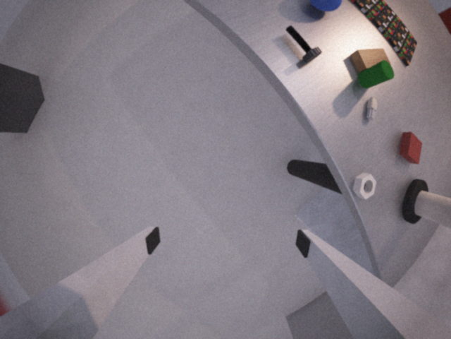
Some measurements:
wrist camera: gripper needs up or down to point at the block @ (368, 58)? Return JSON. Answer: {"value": "up"}
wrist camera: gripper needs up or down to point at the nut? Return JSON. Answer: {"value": "up"}
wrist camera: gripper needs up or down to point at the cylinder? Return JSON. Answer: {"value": "up"}
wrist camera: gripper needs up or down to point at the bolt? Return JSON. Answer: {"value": "up"}
